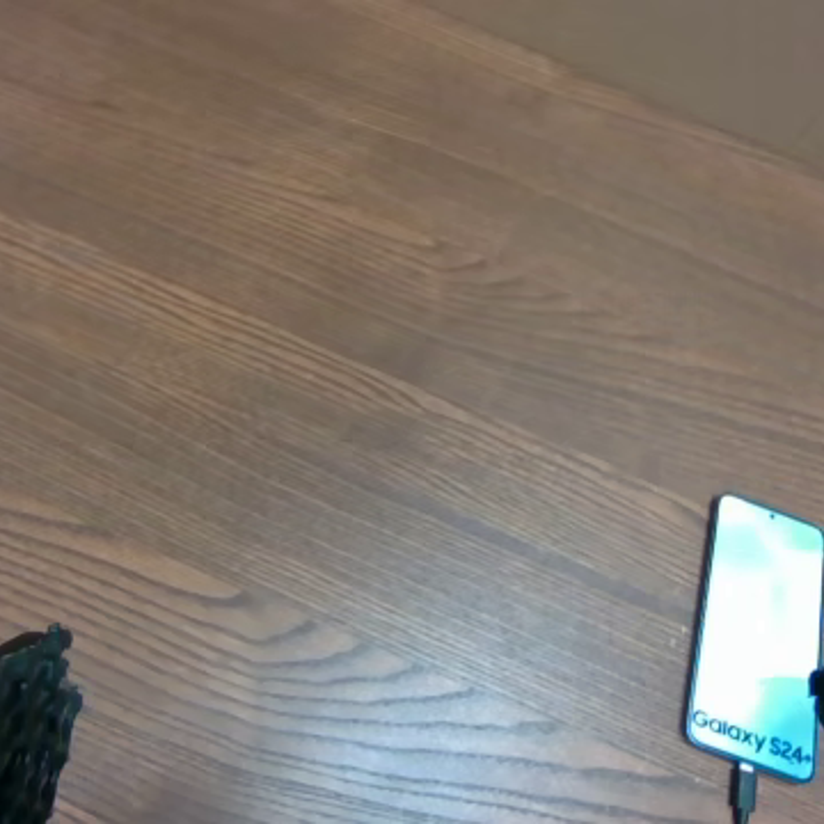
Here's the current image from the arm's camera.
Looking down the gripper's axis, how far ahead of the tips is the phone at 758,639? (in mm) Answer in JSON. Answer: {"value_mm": 264}
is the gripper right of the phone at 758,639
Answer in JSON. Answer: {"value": false}
